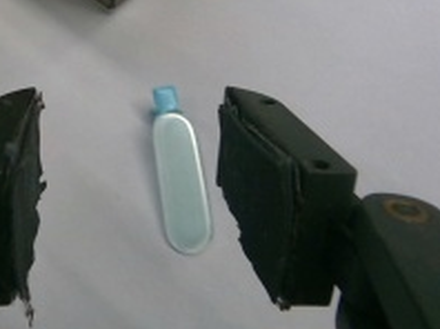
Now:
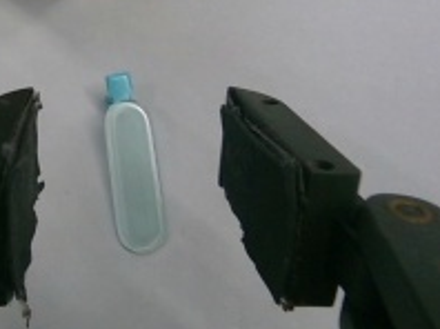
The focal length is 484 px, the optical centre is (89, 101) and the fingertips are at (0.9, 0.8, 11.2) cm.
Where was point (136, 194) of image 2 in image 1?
[184, 198]
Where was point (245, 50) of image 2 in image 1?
[279, 67]
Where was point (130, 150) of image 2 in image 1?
[176, 157]
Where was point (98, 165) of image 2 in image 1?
[146, 172]
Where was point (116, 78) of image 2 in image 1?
[162, 92]
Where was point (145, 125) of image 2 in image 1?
[190, 134]
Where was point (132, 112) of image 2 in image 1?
[177, 122]
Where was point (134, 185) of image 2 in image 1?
[181, 190]
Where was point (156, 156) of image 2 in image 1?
[201, 163]
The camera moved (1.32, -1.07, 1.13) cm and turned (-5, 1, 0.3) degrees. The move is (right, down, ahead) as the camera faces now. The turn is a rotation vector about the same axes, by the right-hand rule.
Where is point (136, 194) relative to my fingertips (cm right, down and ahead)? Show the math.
In image 1: (184, 198)
Lens distortion: small
With the camera's turn undone = (184, 198) rotated by (5, -1, -0.3) degrees = (174, 154)
Shift in y = 154 - 194 = -40 px
Pixels from centre = 154 - 101 = 53 px
Depth = (focal length × move down - pixels from centre × move ahead) / shift = (484 × (-1.07) - 53 × 1.13) / (-40) = (-517.88 - 59.89) / (-40) = -577.77 / (-40) = 14.4 cm
Right of the camera = (x - centre x) × depth / focal length = (136 - 89) × 14.4 / 484 = 1.4 cm
Down from the camera = (y - centre y) × depth / focal length = (194 - 101) × 14.4 / 484 = 2.8 cm
From the fingertips = (right, down, depth) - fingertips = (1.4, 2.8, 14.4) - (0.9, 0.8, 11.2) = (0.5, 2.0, 3.2) cm
Between the fingers? no
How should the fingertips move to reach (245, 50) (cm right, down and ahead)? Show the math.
In image 1: (279, 67)
Lens distortion: small
With the camera's turn undone = (279, 67) rotated by (5, -1, -0.3) degrees = (271, 24)
Shift in x = 271 - 245 = 26 px
Pixels from centre = 271 - 89 = 182 px
Depth = (focal length × move right - pixels from centre × move ahead) / shift = (484 × 1.32 - 182 × 1.13) / 26 = (638.88 - 205.66) / 26 = 433.22 / 26 = 16.7 cm
Right of the camera = (x - centre x) × depth / focal length = (245 - 89) × 16.7 / 484 = 5.4 cm
Down from the camera = (y - centre y) × depth / focal length = (50 - 101) × 16.7 / 484 = -1.8 cm
From the fingertips = (right, down, depth) - fingertips = (5.4, -1.8, 16.7) - (0.9, 0.8, 11.2) = (4.5, -2.6, 5.5) cm
Between the fingers? no
